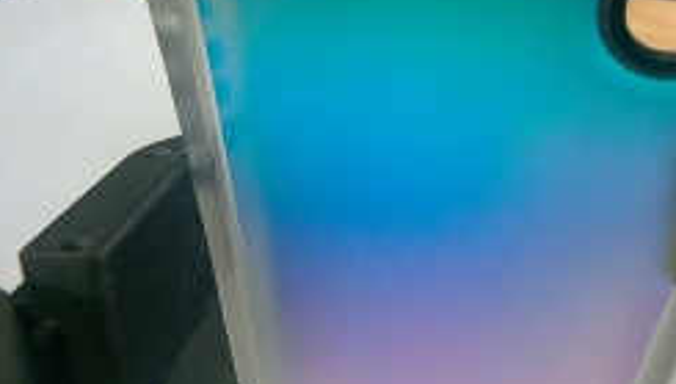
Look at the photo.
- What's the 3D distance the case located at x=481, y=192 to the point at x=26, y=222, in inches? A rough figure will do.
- 15 inches
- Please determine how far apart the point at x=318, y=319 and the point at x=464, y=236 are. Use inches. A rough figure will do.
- 1 inch
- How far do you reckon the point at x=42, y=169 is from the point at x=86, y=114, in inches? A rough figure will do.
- 2 inches
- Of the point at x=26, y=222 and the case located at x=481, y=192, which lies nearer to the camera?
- the case located at x=481, y=192
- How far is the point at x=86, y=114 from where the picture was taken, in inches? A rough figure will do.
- 17 inches
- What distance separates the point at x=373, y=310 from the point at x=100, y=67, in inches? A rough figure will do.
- 17 inches
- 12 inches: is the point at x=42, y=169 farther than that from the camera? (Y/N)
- Y
